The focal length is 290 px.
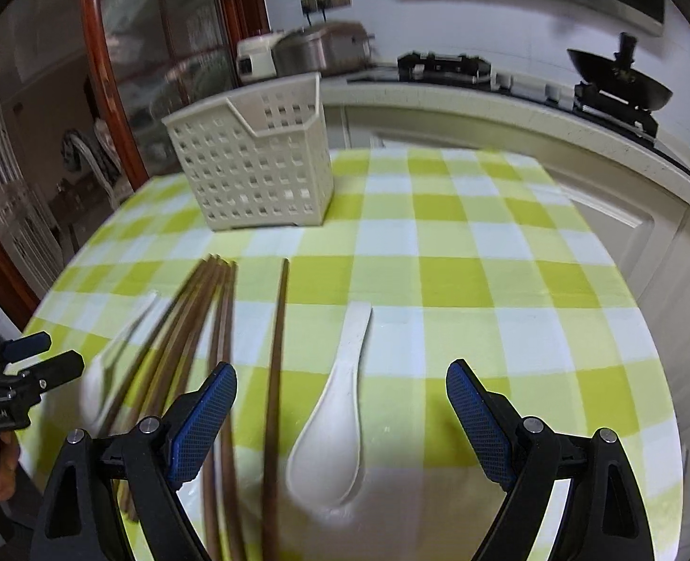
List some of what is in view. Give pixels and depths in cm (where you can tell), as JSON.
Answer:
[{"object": "white perforated utensil basket", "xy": [255, 170], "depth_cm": 25.8}, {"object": "rice cooker", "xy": [320, 47], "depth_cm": 68.0}, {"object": "wok", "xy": [619, 89]}]

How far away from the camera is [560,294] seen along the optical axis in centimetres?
19.9

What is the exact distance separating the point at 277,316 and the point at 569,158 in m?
0.51

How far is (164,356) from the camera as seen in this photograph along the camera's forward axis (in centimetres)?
20.1

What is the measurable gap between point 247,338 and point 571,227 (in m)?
0.36

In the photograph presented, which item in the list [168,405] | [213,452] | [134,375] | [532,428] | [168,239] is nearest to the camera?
[532,428]

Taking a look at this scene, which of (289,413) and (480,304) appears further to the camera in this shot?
(480,304)

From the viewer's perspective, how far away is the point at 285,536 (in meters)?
0.11

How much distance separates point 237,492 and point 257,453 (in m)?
0.03

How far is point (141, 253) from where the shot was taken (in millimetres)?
321

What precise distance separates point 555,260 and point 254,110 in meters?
0.35

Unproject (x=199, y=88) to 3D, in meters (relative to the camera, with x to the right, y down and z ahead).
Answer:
(-0.691, -0.928, 1.051)

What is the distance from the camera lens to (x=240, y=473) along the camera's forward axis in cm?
13.6

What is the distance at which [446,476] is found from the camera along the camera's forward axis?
0.12 m

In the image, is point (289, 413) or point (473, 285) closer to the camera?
point (289, 413)

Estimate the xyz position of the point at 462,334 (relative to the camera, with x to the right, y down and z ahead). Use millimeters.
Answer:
(82, 37, 189)

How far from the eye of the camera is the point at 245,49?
83.0 cm

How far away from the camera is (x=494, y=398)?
3.39 inches
